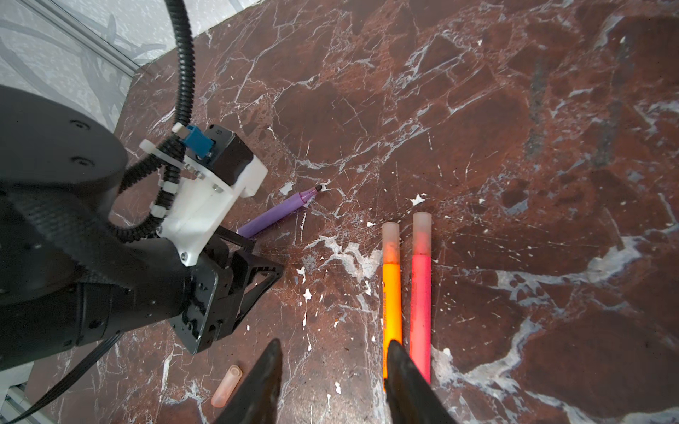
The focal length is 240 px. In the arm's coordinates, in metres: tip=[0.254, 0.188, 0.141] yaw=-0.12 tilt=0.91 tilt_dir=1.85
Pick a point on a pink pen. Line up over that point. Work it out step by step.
Pink pen: at (421, 293)
Where the gripper would land: (394, 326)
Error right in the image ≈ 0.023 m
Error up in the image ≈ 0.023 m
Image right, in the arm's axes = (cos(yaw), sin(yaw)) = (cos(-0.12), sin(-0.12)) = (0.993, -0.120)
Image up, in the arm's axes = (-sin(yaw), cos(yaw)) = (0.120, 0.993)
Move = error right * image right + error up * image up = 0.023 * (0.993, -0.120) + 0.023 * (0.120, 0.993) = (0.026, 0.020) m
Target = tip + move = (0.254, 0.188) + (0.026, 0.020) = (0.280, 0.208) m
Length of the move = sqrt(0.026^2 + 0.020^2) = 0.033 m
Lined up before moving (within 0.02 m)? 0.033 >= 0.02, so no
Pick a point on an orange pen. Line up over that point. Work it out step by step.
Orange pen: at (391, 293)
Where the gripper would land: (394, 326)
Error right in the image ≈ -0.001 m
Error up in the image ≈ 0.024 m
Image right, in the arm's axes = (cos(yaw), sin(yaw)) = (cos(-0.12), sin(-0.12)) = (0.993, -0.120)
Image up, in the arm's axes = (-sin(yaw), cos(yaw)) = (0.120, 0.993)
Move = error right * image right + error up * image up = -0.001 * (0.993, -0.120) + 0.024 * (0.120, 0.993) = (0.002, 0.024) m
Target = tip + move = (0.254, 0.188) + (0.002, 0.024) = (0.256, 0.212) m
Length of the move = sqrt(0.002^2 + 0.024^2) = 0.024 m
Lined up before moving (within 0.02 m)? 0.024 >= 0.02, so no
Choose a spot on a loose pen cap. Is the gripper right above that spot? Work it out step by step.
Loose pen cap: at (226, 385)
Where the gripper would land: (394, 326)
Error right in the image ≈ -0.181 m
Error up in the image ≈ -0.057 m
Image right, in the arm's axes = (cos(yaw), sin(yaw)) = (cos(-0.12), sin(-0.12)) = (0.993, -0.120)
Image up, in the arm's axes = (-sin(yaw), cos(yaw)) = (0.120, 0.993)
Move = error right * image right + error up * image up = -0.181 * (0.993, -0.120) + (-0.057) * (0.120, 0.993) = (-0.187, -0.035) m
Target = tip + move = (0.254, 0.188) + (-0.187, -0.035) = (0.067, 0.153) m
Length of the move = sqrt((-0.187)^2 + (-0.035)^2) = 0.190 m
Lined up (within 0.02 m)? 0.190 >= 0.02, so no
